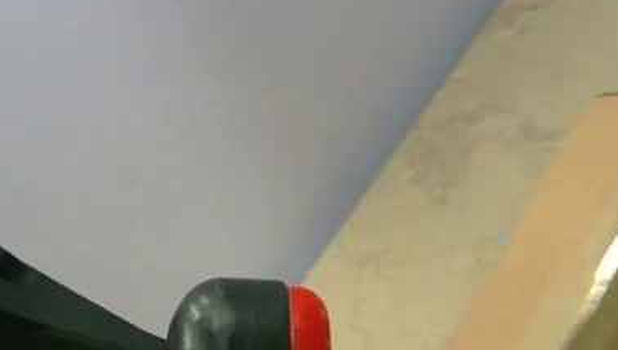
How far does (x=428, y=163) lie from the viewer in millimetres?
722

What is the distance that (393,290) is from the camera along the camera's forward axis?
0.647 meters

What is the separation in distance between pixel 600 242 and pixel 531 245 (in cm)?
3.3

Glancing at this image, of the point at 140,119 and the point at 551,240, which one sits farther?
the point at 140,119

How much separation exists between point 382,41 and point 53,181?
0.366 meters

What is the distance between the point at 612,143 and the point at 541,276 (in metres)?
0.068

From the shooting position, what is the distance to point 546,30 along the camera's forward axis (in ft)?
2.338

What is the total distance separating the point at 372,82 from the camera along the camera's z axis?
0.780 m

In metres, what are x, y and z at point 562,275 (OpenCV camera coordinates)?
(0.105, 0.042, 0.299)

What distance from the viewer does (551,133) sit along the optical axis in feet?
2.050

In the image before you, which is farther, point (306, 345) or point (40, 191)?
point (40, 191)

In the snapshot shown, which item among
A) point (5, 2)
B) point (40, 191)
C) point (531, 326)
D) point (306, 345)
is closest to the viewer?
point (306, 345)

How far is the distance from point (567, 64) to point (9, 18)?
0.488m

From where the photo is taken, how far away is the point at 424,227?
26.29 inches

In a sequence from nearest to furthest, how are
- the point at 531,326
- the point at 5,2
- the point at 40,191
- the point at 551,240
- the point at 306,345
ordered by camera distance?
1. the point at 306,345
2. the point at 531,326
3. the point at 551,240
4. the point at 5,2
5. the point at 40,191

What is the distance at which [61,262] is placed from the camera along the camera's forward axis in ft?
2.172

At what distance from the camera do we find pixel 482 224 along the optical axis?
617mm

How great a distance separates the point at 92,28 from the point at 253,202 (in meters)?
0.233

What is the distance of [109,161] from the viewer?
66.6 centimetres

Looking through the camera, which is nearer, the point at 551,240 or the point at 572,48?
the point at 551,240

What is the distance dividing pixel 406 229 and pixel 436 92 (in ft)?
0.587

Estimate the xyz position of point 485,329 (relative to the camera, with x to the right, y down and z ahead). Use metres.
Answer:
(0.076, 0.067, 0.310)

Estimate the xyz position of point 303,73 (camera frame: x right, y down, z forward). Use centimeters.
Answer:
(-0.7, -10.1, 74.1)
